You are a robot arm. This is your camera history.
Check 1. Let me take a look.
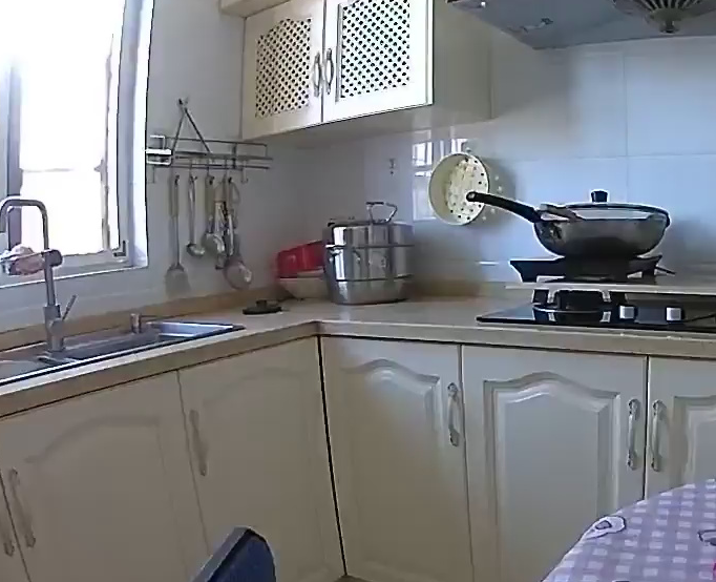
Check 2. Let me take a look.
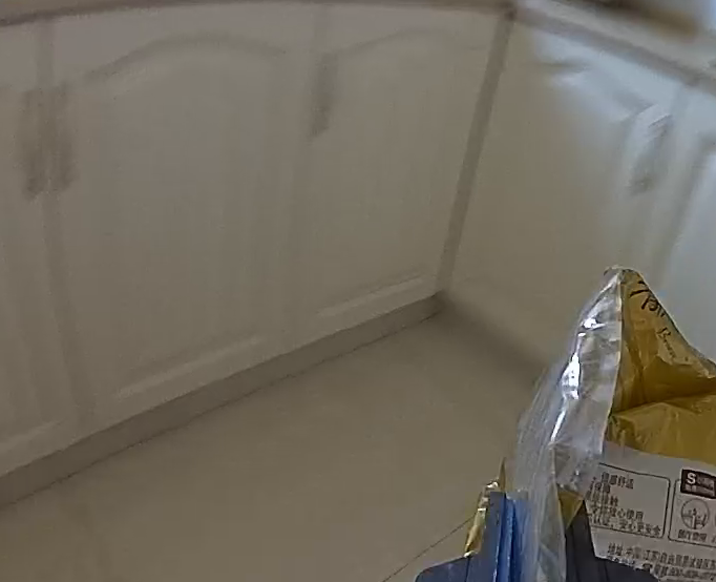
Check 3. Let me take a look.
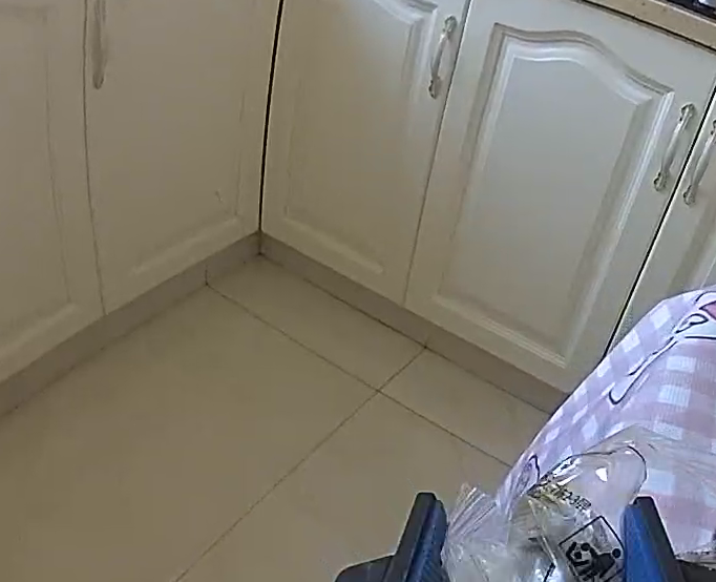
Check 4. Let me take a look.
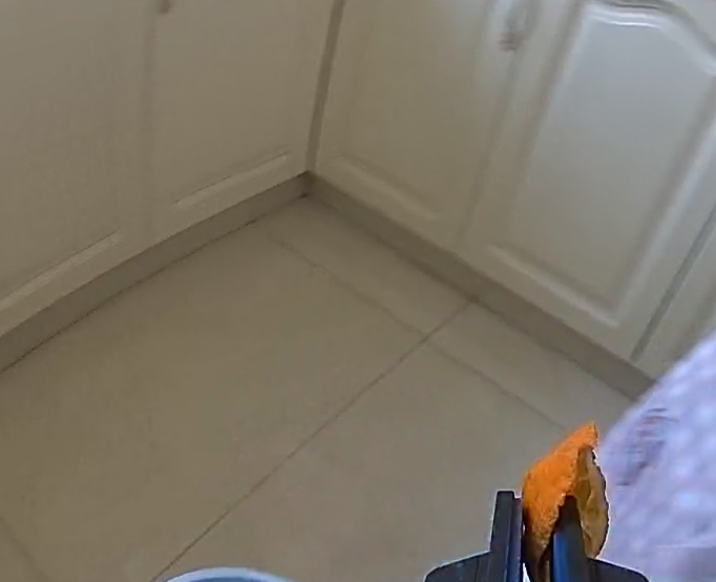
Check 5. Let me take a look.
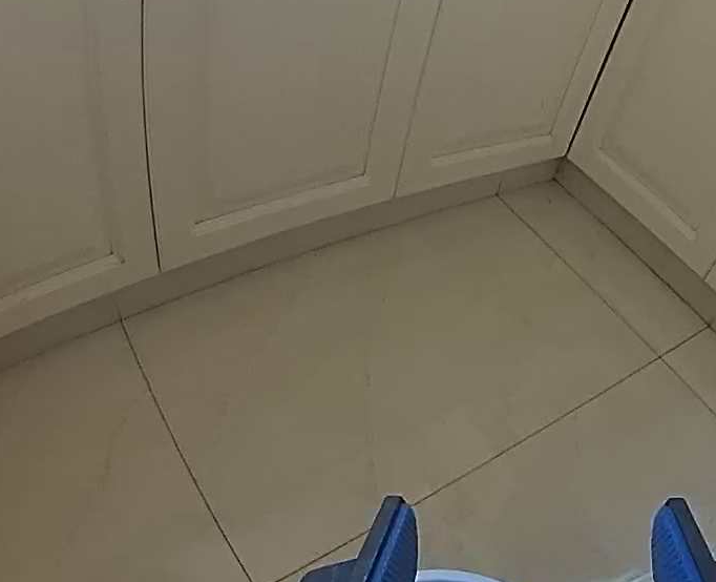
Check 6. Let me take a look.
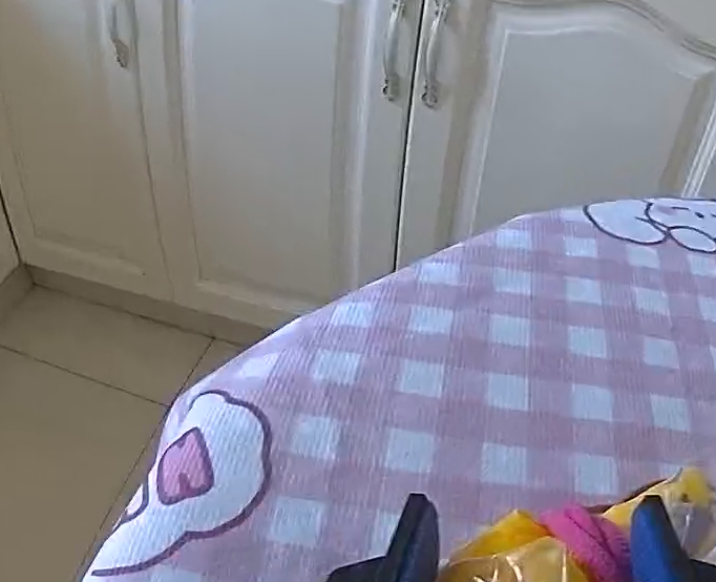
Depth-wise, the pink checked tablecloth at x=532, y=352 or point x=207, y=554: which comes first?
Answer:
point x=207, y=554
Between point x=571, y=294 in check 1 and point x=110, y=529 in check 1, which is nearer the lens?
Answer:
point x=110, y=529 in check 1
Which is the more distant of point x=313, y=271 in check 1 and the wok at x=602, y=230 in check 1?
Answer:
point x=313, y=271 in check 1
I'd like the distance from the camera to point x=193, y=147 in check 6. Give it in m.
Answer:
0.92 m
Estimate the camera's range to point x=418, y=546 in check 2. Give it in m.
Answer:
1.02 m
